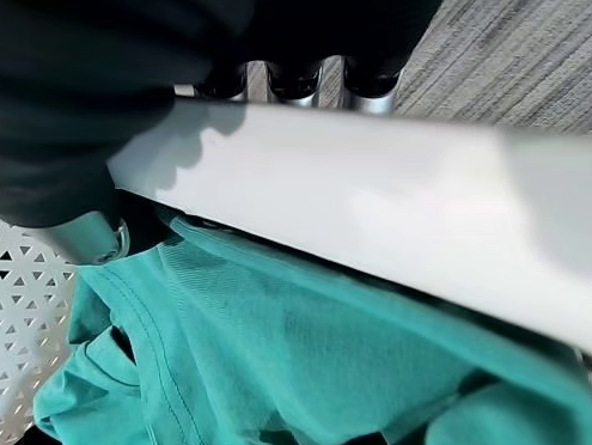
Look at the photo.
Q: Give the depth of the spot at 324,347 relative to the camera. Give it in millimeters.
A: Around 77 mm.
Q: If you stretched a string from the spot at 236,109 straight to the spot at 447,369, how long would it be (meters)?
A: Around 0.059 m.
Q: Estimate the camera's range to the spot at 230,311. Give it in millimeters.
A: Around 89 mm.
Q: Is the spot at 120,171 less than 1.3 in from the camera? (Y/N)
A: N.
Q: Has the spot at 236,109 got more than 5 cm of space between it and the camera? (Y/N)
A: Y.
